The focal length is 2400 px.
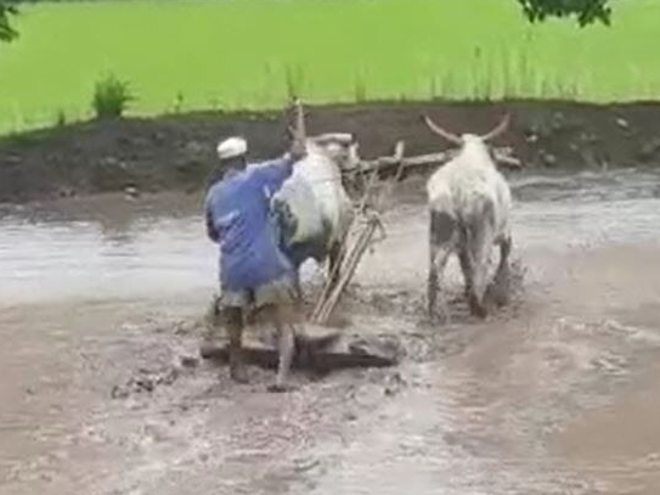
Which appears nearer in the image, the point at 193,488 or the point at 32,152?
the point at 193,488

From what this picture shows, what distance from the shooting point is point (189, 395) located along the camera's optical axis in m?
14.6

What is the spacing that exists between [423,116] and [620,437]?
39.3 ft

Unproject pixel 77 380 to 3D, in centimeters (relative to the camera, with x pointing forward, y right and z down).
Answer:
(1524, -160, 84)

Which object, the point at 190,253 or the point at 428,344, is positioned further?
the point at 190,253

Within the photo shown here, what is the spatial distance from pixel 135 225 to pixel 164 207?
1183 mm

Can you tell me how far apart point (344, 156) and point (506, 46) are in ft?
64.2

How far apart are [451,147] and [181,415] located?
9566mm

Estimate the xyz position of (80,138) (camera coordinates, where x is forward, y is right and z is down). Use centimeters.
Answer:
(2511, -260, -114)

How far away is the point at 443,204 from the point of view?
53.9ft

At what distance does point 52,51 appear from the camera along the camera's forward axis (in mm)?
37298

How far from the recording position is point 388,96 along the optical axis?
1128 inches

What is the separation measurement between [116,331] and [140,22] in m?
26.0

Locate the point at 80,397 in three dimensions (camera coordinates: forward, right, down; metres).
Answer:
(14.78, -1.53, 0.92)

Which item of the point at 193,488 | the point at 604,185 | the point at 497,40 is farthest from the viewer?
the point at 497,40

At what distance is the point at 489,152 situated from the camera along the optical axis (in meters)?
17.2

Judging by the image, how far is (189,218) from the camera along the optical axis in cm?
2239

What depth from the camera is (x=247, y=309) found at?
14646 millimetres

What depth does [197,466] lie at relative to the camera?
513 inches

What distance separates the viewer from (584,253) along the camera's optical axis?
1937 cm

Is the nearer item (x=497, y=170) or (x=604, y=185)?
(x=497, y=170)

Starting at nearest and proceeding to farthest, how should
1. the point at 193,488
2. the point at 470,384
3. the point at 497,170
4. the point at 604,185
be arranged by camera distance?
1. the point at 193,488
2. the point at 470,384
3. the point at 497,170
4. the point at 604,185

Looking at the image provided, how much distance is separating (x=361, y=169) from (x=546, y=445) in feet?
14.4
